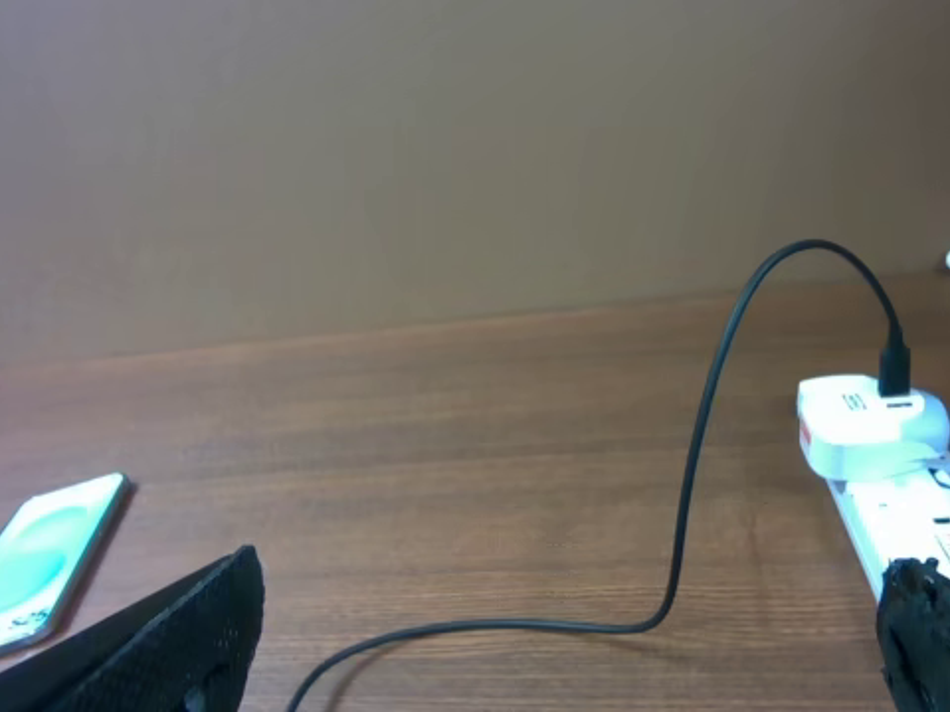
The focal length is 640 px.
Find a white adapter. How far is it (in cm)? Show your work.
Pixel: (869, 436)
Opposite edges: (873, 378), (873, 479)
Apparent size = 479 - 378 = 101 px
True size ~ 5.4 cm
Distance = focal length * true size / apparent size = 640 * 5.4 / 101 = 34.2 cm
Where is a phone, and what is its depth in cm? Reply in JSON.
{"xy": [8, 604], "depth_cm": 35.5}
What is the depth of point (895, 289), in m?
0.581
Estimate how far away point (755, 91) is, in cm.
53.9
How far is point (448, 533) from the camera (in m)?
0.372
